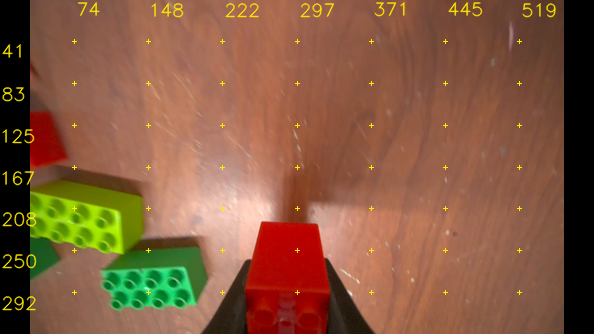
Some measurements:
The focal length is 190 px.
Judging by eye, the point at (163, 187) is 13 cm from the camera.
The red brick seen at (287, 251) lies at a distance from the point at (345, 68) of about 9 cm.
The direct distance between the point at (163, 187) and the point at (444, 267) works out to 21 cm.
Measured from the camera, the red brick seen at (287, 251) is 8 cm away.
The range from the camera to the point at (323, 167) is 12 cm.
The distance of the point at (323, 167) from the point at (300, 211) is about 3 cm.
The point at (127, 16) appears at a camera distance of 10 cm.
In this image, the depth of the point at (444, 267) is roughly 14 cm.
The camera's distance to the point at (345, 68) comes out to 11 cm.
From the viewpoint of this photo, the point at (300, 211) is 13 cm away.
